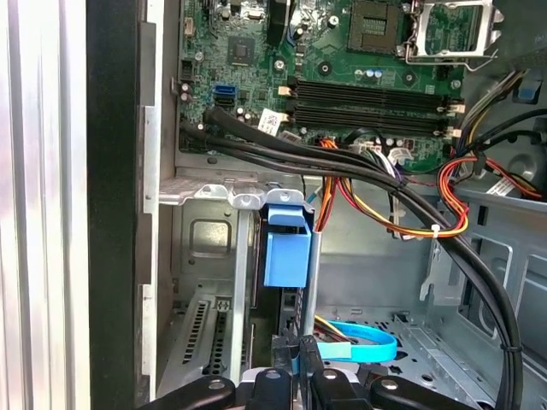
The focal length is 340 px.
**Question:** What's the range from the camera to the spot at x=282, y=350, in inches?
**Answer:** That's 6.2 inches.

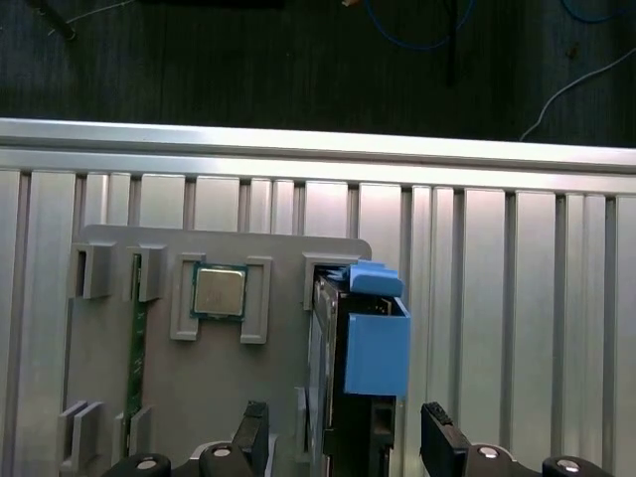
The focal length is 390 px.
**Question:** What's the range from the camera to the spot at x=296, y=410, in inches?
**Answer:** That's 10.8 inches.

